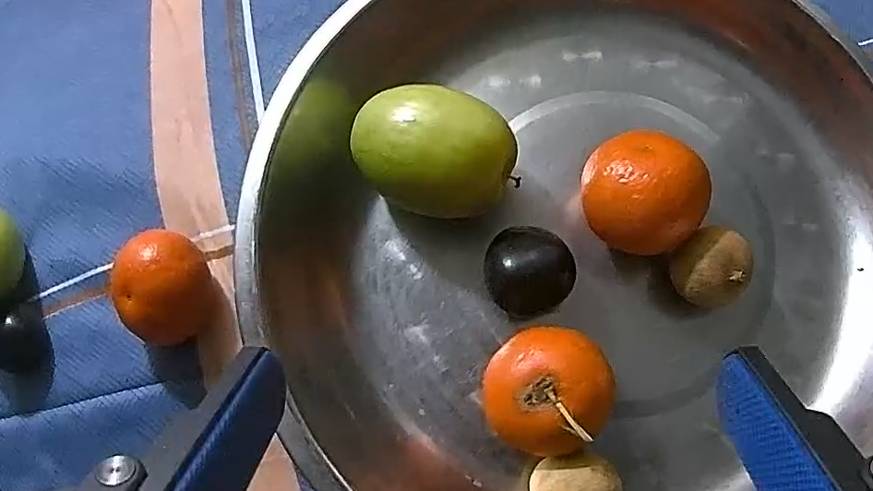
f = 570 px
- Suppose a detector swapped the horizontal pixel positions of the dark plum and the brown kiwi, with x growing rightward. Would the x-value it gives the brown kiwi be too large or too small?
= too small
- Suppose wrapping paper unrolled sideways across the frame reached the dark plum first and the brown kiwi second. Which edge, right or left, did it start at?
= left
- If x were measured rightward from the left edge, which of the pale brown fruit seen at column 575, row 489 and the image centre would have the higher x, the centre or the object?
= the object
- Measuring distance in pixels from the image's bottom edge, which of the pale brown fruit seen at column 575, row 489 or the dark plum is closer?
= the pale brown fruit
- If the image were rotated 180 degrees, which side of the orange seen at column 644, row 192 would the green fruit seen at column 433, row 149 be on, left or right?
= right
